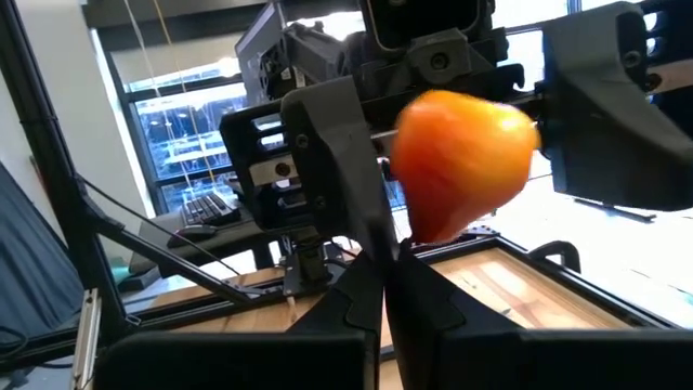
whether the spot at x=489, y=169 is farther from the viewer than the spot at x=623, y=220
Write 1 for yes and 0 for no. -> 0
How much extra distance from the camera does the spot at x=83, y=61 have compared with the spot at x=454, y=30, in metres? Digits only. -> 2.670
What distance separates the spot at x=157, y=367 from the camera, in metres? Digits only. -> 0.035
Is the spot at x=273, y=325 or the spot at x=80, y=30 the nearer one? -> spot at x=273, y=325
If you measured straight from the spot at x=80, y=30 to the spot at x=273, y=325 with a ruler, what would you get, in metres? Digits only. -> 3.371
